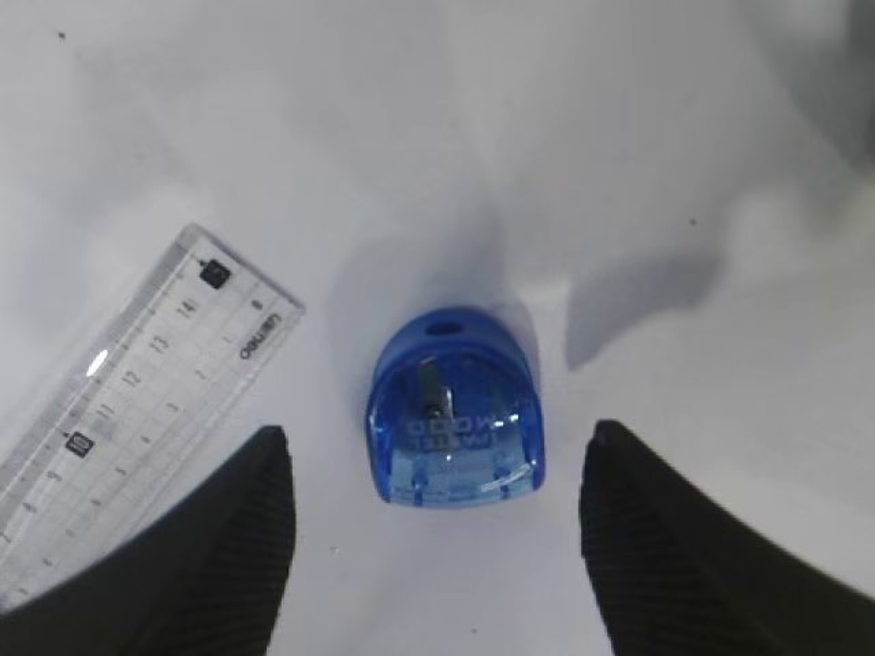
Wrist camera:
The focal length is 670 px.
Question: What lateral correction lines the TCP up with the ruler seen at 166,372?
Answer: Close to 5.9 cm to the left.

